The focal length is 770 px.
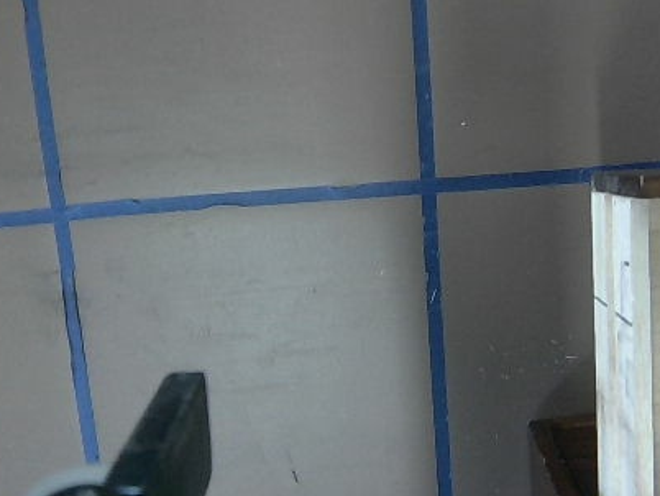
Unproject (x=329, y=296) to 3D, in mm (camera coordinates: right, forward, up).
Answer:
(0, 510, -32)

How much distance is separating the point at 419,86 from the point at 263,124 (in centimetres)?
10.2

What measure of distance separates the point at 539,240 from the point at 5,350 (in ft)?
1.182

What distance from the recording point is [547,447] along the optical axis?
480 millimetres

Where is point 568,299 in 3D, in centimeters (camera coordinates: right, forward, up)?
(15.7, 50.1, -3.4)

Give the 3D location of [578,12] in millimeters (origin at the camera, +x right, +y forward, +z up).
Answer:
(154, 459, 146)

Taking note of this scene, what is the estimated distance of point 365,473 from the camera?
53.6 centimetres

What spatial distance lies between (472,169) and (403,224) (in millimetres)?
57

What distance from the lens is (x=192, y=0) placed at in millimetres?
473

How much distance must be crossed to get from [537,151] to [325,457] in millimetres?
250

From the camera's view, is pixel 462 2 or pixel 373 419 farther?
pixel 373 419

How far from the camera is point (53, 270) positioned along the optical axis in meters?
0.517

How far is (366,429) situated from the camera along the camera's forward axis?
529 millimetres

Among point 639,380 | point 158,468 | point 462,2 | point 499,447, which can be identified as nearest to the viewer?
point 158,468

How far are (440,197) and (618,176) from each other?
6.66 inches

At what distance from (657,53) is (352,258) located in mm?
233

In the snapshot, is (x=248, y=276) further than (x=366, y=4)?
Yes

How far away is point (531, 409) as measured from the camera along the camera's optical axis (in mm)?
519

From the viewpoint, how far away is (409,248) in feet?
1.638

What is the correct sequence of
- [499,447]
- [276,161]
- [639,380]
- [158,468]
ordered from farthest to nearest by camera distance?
1. [499,447]
2. [276,161]
3. [639,380]
4. [158,468]

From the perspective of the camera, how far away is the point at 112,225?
0.508 meters

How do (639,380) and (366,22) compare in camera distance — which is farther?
(366,22)

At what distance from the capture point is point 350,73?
0.476 meters
